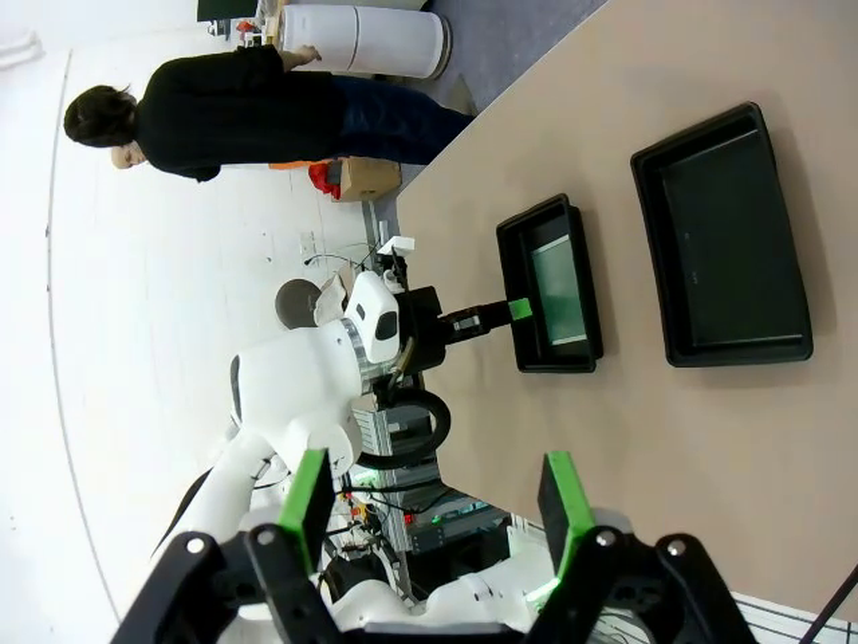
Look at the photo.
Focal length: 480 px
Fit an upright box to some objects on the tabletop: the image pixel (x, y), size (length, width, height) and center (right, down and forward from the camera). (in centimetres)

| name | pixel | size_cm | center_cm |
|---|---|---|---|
| black plastic tray | [731, 291] | [18.8, 12.9, 3.0] | [23.6, -6.4, 32.9] |

